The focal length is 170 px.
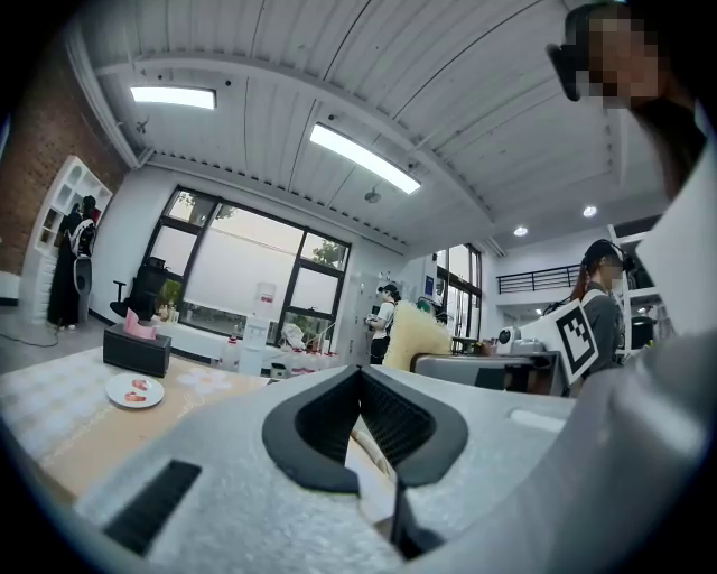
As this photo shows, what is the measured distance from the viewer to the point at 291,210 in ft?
9.341

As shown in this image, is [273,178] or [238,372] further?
[273,178]

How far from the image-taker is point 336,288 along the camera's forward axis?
11.036ft

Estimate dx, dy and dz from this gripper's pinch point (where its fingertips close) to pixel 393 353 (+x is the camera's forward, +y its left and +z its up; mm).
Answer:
(39, -25, -13)

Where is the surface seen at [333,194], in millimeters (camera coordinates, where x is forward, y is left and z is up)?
(2651, 431, 1489)

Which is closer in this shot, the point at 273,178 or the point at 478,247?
the point at 273,178

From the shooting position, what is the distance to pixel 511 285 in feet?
17.972

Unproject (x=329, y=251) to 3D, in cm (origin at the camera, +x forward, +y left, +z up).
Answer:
(338.9, 59.0, 63.2)

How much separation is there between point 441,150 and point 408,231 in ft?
6.178

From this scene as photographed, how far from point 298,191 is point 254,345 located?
255.9 cm

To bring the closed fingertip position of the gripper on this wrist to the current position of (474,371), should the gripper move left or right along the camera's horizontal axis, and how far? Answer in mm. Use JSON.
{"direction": "right", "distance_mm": 79}

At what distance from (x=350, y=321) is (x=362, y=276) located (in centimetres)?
76.9

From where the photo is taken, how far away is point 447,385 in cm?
7.2

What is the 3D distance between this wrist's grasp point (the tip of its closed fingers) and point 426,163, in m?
2.069

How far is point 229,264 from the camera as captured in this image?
245.6 cm

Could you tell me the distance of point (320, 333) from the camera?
10.061 feet

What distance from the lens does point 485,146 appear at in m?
1.270

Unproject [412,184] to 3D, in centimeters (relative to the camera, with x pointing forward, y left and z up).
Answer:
(167.5, -59.8, 108.9)

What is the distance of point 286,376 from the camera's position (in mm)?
2130

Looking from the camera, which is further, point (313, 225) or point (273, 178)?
point (313, 225)

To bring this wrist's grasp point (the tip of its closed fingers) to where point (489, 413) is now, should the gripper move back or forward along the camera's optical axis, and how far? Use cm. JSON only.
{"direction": "back", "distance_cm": 6.4}

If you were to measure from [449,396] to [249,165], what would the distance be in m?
3.280

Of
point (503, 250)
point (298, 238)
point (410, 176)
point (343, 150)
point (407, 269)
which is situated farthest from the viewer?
point (503, 250)

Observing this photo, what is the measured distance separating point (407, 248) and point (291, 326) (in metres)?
3.033

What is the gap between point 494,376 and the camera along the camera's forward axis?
0.096 m

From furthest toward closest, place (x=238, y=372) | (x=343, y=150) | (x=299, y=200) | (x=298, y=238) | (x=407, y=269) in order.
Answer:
1. (x=407, y=269)
2. (x=298, y=238)
3. (x=299, y=200)
4. (x=238, y=372)
5. (x=343, y=150)

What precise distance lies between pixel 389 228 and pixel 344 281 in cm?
144.3
